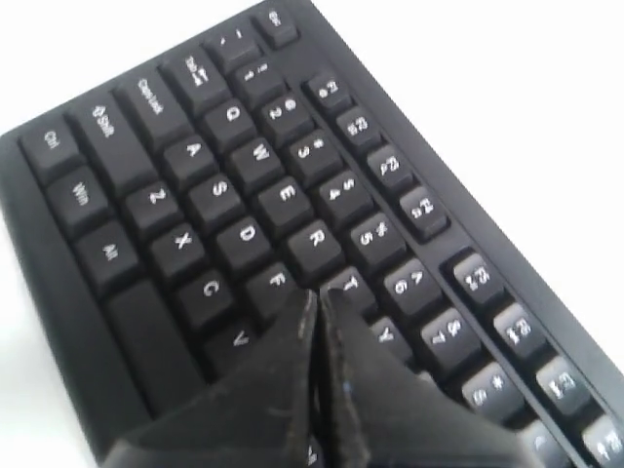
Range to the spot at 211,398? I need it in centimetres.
Depth: 6.7 centimetres.
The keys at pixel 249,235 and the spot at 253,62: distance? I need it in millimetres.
About 69 millimetres, straight-line.
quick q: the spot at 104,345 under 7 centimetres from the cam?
no
